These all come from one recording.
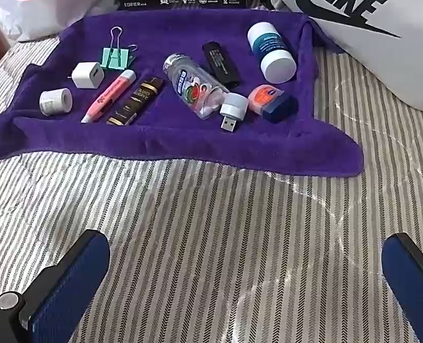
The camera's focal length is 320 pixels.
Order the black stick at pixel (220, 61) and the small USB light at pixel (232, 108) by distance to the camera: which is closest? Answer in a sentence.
Of the black stick at pixel (220, 61) and the small USB light at pixel (232, 108), nearest the camera position is the small USB light.
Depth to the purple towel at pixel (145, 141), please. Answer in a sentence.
The range from the camera to the purple towel at pixel (145, 141) is 0.270 m.
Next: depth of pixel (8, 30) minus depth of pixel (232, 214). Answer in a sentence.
From the camera, pixel (8, 30) is more distant than pixel (232, 214) by 0.189 m.
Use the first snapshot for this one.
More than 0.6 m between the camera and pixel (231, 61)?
nope
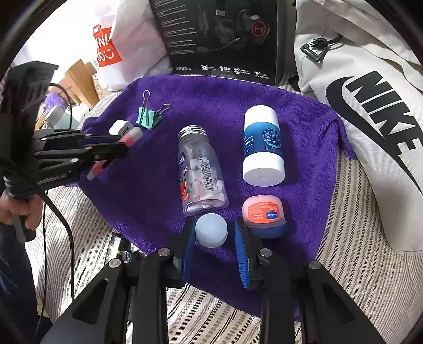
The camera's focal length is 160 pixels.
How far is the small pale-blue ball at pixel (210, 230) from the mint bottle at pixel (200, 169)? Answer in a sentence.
The 3D distance between the small pale-blue ball at pixel (210, 230) and the mint bottle at pixel (200, 169) comes to 0.046 m.
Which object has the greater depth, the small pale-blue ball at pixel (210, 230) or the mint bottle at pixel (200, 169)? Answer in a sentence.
Looking at the small pale-blue ball at pixel (210, 230) and the mint bottle at pixel (200, 169), the one further back is the mint bottle.
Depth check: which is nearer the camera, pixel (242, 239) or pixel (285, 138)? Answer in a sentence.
Of pixel (242, 239) and pixel (285, 138), the shallower in depth is pixel (242, 239).
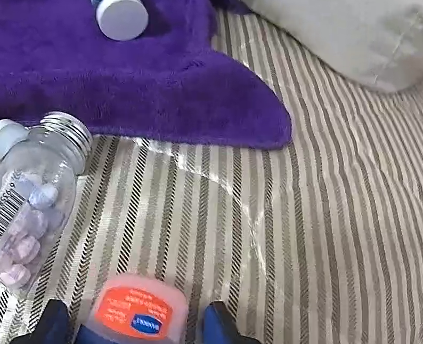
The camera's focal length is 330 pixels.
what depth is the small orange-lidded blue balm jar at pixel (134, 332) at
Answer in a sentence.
The distance between the lens and the small orange-lidded blue balm jar at pixel (134, 332) is 0.093 m.
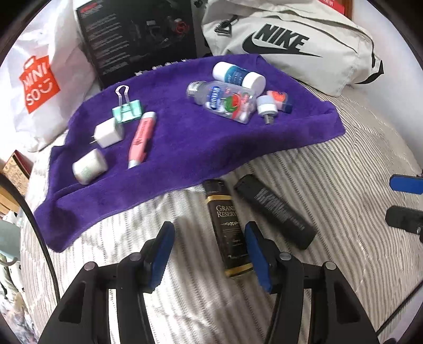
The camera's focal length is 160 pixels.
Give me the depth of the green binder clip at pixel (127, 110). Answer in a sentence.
The green binder clip at pixel (127, 110) sits 0.183 m from the camera.
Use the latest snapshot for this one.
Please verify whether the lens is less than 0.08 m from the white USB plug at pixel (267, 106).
nope
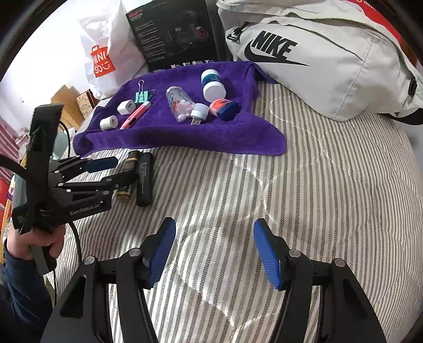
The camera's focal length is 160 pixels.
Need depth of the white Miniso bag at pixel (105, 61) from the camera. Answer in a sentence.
The camera depth at the white Miniso bag at pixel (105, 61) is 0.264 m.
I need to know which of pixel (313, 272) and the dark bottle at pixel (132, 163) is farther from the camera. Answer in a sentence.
Ranking pixel (313, 272) and the dark bottle at pixel (132, 163) by depth, the farther comes out as the dark bottle at pixel (132, 163).
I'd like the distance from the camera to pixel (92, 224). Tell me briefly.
Pixel (92, 224) is at a depth of 0.185 m.
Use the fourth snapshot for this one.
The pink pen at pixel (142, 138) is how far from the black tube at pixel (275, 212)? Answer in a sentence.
The real-world distance between the black tube at pixel (275, 212) and the pink pen at pixel (142, 138) is approximately 0.144 m.
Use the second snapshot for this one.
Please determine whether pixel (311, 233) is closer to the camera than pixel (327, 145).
yep
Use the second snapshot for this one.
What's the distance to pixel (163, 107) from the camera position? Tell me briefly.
Pixel (163, 107) is at a depth of 0.221 m.
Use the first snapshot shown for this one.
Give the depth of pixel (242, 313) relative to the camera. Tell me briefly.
From the lens, pixel (242, 313) is about 0.210 m away.
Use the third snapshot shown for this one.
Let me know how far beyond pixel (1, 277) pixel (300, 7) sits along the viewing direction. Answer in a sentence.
The difference in camera distance, pixel (300, 7) minus pixel (1, 277), is 0.133 m.
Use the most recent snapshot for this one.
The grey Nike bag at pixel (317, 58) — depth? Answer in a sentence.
From where the picture was taken, the grey Nike bag at pixel (317, 58) is about 0.136 m away.
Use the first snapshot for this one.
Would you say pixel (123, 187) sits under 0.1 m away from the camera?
nope
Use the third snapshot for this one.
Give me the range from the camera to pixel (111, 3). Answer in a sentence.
As far as I can tell, pixel (111, 3) is 0.198 m from the camera.
